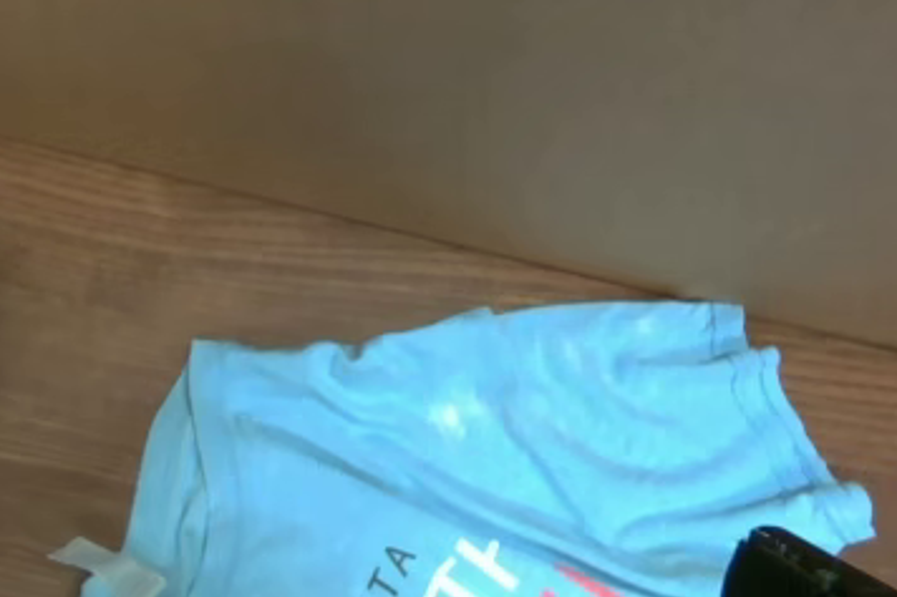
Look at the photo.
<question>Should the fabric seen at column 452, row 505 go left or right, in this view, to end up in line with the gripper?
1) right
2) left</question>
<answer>2</answer>
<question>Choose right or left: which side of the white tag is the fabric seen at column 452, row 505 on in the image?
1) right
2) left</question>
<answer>1</answer>
